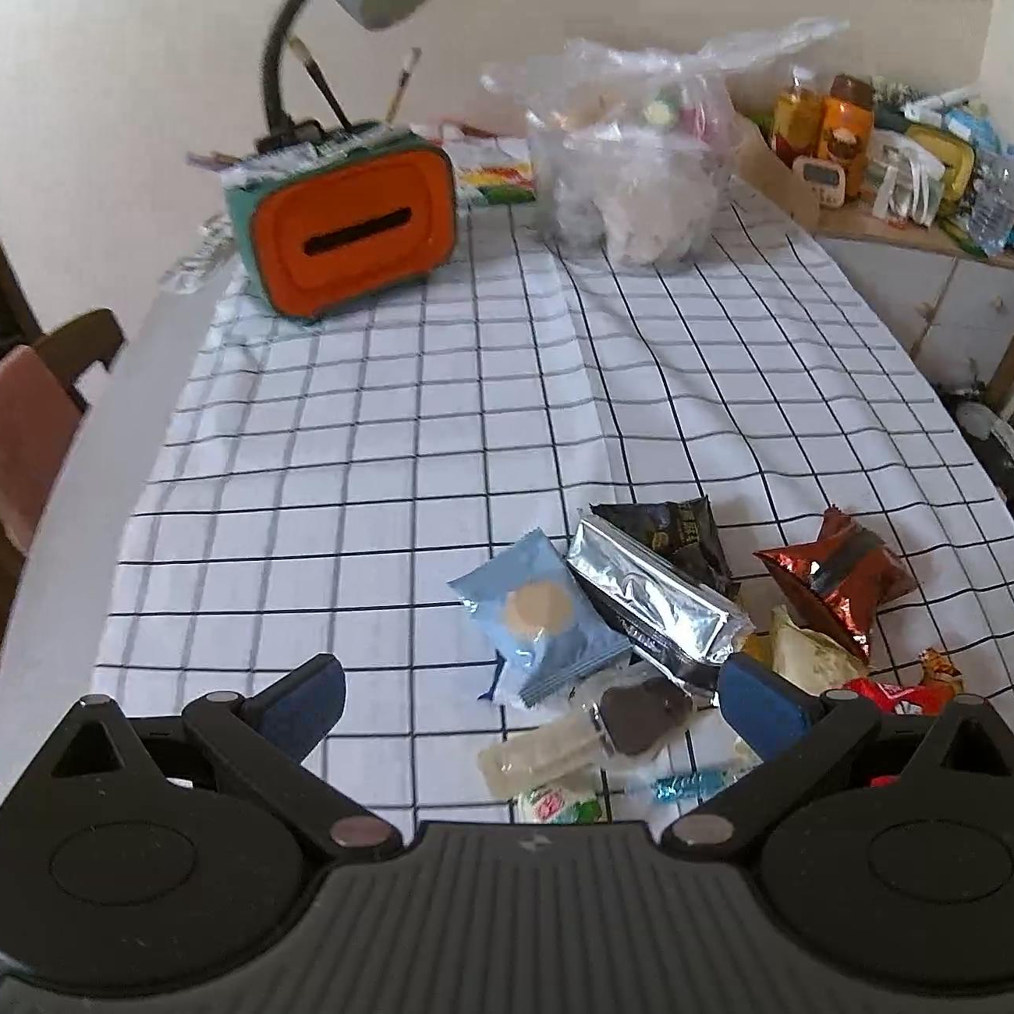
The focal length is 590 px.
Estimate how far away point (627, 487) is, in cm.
37.9
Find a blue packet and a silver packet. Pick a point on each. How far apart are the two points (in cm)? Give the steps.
Blue packet: at (523, 597), depth ≈ 29.4 cm
Silver packet: at (679, 625), depth ≈ 27.1 cm
Gap in the image plane ≈ 7.6 cm
Depth gap = 29.4 - 27.1 = 2.3 cm
Straight-line distance = √(gap in the image plane² + depth gap²) = √(7.6² + 2.3²) = 7.9 cm
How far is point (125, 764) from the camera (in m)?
0.063
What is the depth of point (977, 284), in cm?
67.8
